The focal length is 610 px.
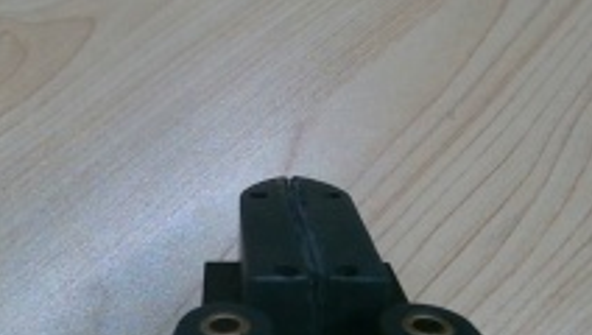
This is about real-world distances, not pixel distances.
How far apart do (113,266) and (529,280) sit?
0.10 m

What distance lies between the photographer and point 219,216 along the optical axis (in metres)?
0.14

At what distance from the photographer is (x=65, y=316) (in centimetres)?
12.2

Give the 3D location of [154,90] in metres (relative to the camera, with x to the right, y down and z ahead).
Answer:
(-0.037, -0.020, 0.156)

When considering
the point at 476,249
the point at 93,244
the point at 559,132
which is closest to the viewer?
the point at 93,244

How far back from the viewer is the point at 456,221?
0.15 m

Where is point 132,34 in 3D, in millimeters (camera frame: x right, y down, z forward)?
(-45, -36, 165)

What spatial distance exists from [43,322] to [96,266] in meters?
0.02

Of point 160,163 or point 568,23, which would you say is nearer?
point 160,163

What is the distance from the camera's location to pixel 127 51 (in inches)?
6.35

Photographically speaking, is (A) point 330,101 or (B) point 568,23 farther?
(B) point 568,23

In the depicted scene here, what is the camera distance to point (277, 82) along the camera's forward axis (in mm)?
166

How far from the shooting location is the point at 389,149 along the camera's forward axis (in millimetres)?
163

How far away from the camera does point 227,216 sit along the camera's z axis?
0.14 m

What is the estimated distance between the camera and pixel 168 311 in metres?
0.13

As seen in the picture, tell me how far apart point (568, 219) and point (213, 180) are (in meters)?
0.09

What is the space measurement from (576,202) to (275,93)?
0.08 m

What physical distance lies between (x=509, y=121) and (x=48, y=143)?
0.405 feet

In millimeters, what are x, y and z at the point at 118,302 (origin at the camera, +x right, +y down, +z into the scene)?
(-38, 29, 126)

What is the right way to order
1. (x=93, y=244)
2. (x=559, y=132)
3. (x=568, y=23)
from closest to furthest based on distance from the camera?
(x=93, y=244)
(x=559, y=132)
(x=568, y=23)

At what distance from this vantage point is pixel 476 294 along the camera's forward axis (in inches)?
5.73

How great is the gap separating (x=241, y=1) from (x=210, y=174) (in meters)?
0.06

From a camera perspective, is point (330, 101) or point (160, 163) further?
point (330, 101)
